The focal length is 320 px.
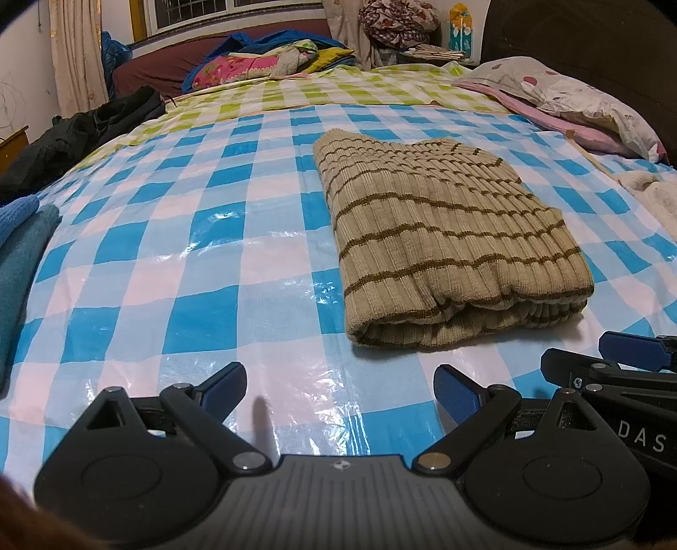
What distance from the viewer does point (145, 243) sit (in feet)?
0.880

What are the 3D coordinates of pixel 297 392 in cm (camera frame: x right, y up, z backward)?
(-2.5, -5.6, -17.1)

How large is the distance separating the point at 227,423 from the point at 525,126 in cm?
84.2

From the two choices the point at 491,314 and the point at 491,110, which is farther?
the point at 491,110

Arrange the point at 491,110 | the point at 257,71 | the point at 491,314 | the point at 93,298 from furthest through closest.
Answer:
the point at 257,71 → the point at 491,110 → the point at 93,298 → the point at 491,314

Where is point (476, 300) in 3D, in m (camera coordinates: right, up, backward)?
(0.078, -0.004, -0.171)

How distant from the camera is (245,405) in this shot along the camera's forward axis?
0.543 feet

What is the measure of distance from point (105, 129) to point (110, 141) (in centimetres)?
11.4

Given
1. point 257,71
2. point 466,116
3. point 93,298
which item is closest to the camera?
point 93,298

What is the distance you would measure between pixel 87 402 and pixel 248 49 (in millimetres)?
2081

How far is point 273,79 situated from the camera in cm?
105.3

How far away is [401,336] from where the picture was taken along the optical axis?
182 millimetres

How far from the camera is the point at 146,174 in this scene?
39.6 cm

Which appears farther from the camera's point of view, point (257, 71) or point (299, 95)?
point (257, 71)

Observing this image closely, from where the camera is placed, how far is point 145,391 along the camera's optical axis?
0.552 feet

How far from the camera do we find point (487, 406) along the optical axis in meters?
0.079

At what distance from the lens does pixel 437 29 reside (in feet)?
5.125

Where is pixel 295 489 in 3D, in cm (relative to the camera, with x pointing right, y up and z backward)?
(-0.9, -3.7, -5.1)

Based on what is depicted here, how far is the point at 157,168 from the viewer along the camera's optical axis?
0.410m

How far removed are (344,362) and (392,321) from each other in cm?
3.9

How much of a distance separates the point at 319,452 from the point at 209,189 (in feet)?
1.026

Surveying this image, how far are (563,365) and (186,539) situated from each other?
16.4 cm

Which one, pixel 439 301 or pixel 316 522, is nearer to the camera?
pixel 316 522
